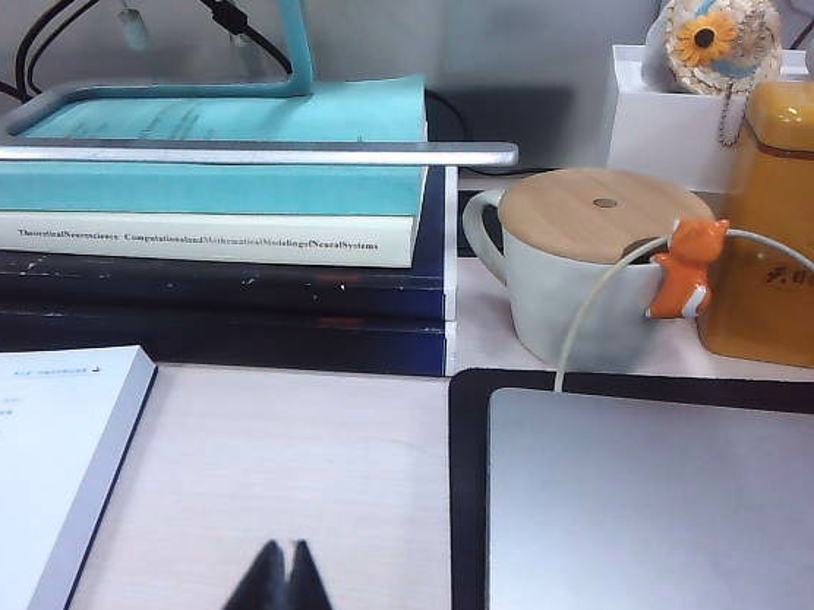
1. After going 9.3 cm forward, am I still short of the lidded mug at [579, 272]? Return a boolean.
true
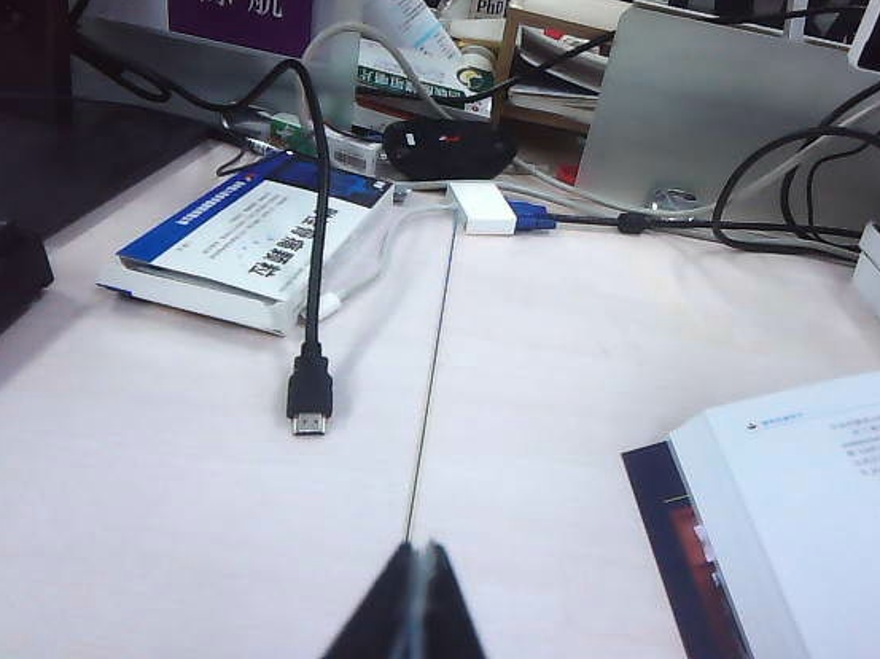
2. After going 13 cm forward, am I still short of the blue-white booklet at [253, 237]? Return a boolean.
true
